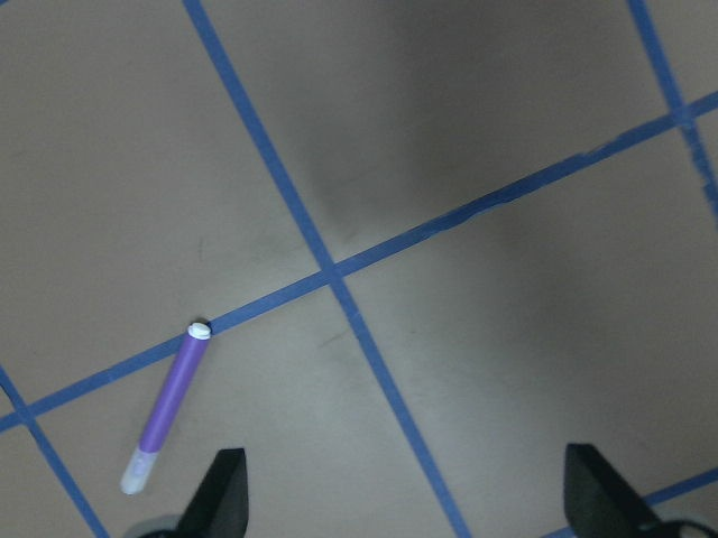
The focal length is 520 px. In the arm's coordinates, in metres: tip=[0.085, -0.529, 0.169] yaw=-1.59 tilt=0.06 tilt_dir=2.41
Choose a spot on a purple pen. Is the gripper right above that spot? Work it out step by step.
Purple pen: at (198, 335)
Going straight down, the gripper lands at: (393, 313)
Gap right in the picture ≈ -0.127 m
Gap up in the picture ≈ -0.010 m
Picture right, in the arm's axes = (cos(yaw), sin(yaw)) = (cos(-1.59), sin(-1.59)) = (-0.019, -1.000)
Picture up, in the arm's axes = (-sin(yaw), cos(yaw)) = (1.000, -0.019)
Move = gap right · picture right + gap up · picture up = -0.127 · (-0.019, -1.000) + (-0.010) · (1.000, -0.019) = (-0.008, 0.127) m
Target = tip + move = (0.085, -0.529) + (-0.008, 0.127) = (0.077, -0.402) m
Distance to move = √((-0.008)² + 0.127²) = 0.127 m
Lined up (within 0.02 m)? 0.127 ≥ 0.02, so no
